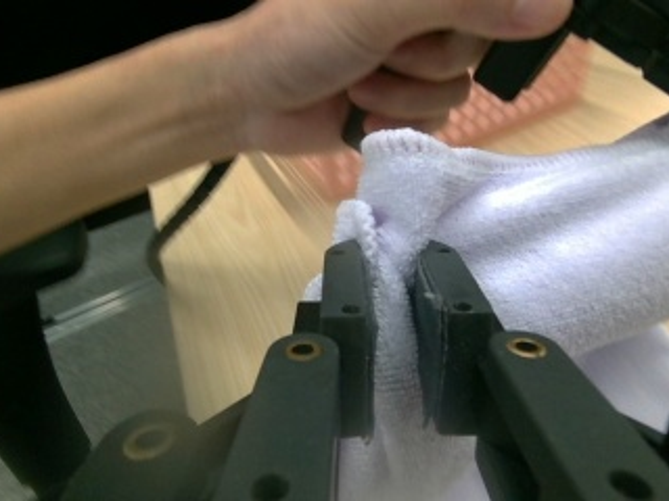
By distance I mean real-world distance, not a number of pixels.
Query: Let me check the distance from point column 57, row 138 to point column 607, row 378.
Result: My estimate is 28.3 centimeters.
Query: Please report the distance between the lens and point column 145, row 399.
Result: Close to 113.7 centimeters.
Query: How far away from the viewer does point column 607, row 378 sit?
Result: Approximately 22.3 centimeters.
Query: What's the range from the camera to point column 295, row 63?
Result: 17.0 centimeters from the camera.
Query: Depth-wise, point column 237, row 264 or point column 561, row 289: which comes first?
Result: Point column 561, row 289 is closest.
